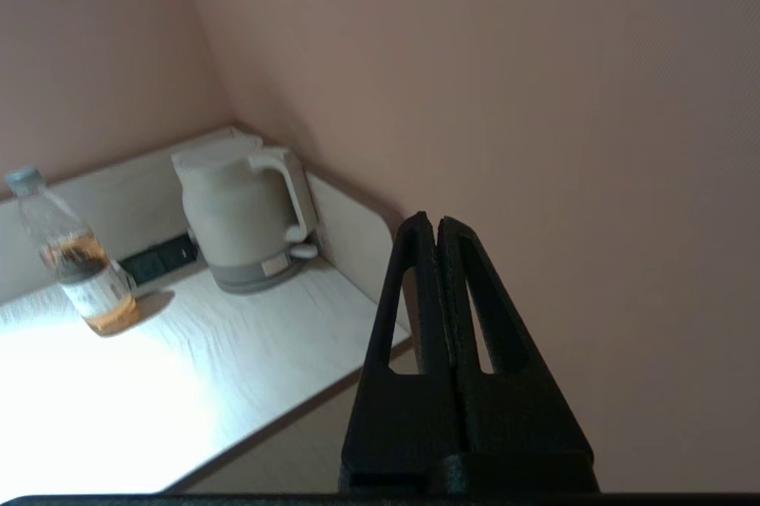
### What is the longest measurement of the small bottle? Roughly is fine. Use a full sentence.
The maximum extent of the small bottle is roughly 0.23 m.

